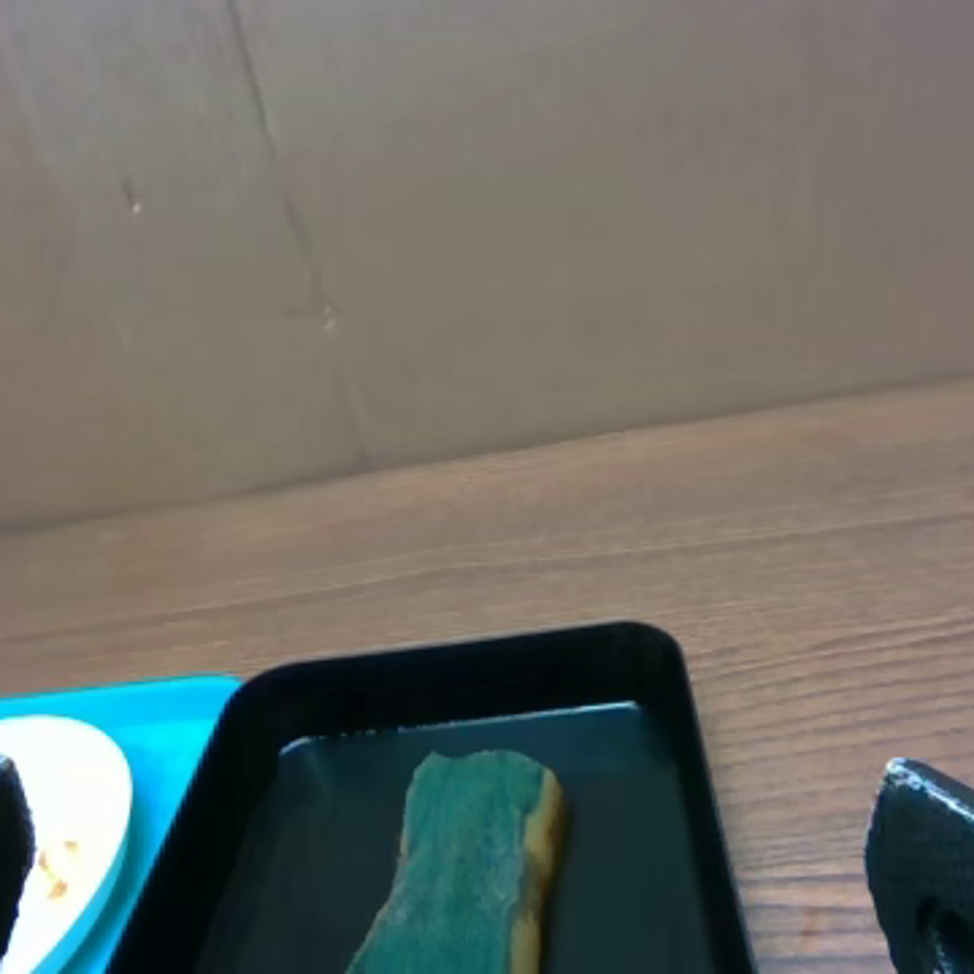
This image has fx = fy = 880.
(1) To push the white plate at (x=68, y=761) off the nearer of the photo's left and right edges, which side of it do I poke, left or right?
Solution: right
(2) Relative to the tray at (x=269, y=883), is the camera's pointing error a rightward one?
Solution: yes
